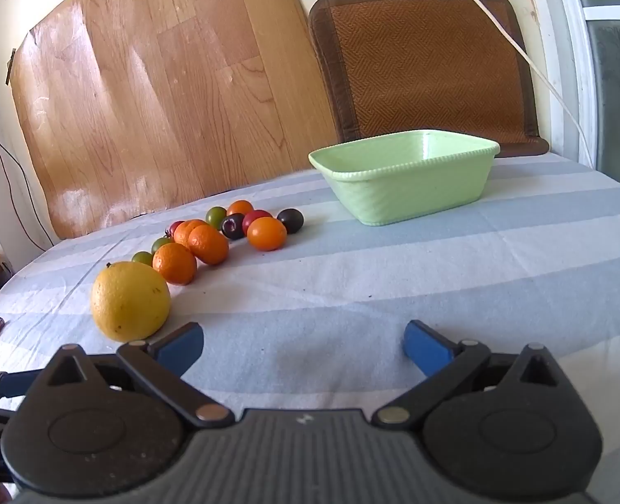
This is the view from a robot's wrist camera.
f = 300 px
Query: camera to the surface at (x=370, y=326) longer than camera to the surface at (x=529, y=231)? (Y/N)
Result: N
Query: Find the distance between the surface at (x=516, y=172) and the camera. Give it in m. Roughly is fine. Tell me briefly.
Result: Close to 0.31 meters.
Query: Is it the surface at (x=537, y=84) or the surface at (x=54, y=143) that's farther from the camera? Answer in a sentence.
Result: The more distant is the surface at (x=54, y=143).
Query: How far would I have to move to get from the surface at (x=516, y=172) to the surface at (x=54, y=143) in a straight line? Give it in m. Roughly is fine. Answer in a sentence.
Result: The distance is about 0.92 meters.
